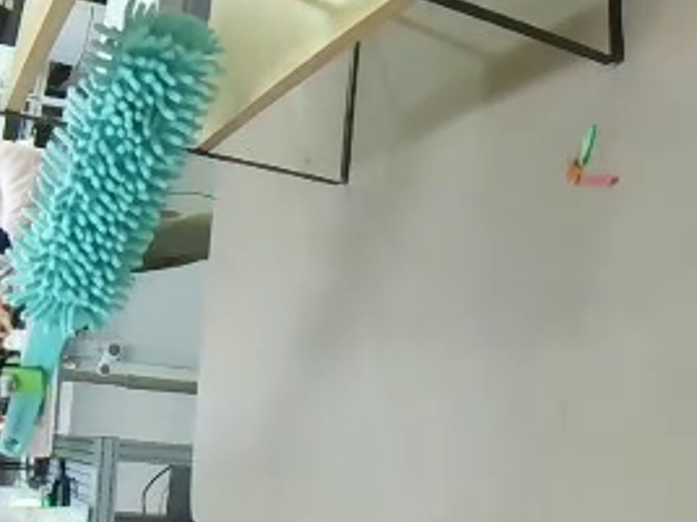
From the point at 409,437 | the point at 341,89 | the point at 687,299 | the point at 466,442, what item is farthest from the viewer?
the point at 341,89

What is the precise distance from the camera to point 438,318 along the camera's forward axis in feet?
2.450

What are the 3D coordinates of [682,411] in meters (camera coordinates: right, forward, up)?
(0.189, 0.501, -0.085)

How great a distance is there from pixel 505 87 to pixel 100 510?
197.1 cm

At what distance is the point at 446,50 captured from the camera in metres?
0.798

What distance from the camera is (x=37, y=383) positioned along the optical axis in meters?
0.780

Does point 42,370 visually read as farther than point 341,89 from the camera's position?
No

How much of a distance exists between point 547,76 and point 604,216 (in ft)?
0.432

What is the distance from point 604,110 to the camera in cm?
59.9

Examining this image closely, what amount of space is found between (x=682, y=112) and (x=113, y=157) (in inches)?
16.77

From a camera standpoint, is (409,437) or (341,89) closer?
(409,437)

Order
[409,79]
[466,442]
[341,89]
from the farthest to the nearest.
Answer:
[341,89] > [409,79] > [466,442]

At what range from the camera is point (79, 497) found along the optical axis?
2.540m

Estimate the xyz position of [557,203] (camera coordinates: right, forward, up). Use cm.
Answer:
(14.4, 63.2, 4.0)

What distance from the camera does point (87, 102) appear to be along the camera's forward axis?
704mm

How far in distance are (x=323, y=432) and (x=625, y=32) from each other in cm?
49.2

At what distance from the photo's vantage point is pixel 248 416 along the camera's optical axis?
3.581ft

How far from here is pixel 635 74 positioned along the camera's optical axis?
57.7cm

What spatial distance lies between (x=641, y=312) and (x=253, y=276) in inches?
25.92

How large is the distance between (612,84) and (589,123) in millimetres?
33

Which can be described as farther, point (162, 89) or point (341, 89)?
point (341, 89)

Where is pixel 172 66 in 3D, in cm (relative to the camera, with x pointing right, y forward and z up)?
(-13.7, 70.8, 15.1)

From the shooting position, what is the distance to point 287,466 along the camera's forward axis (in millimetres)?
972
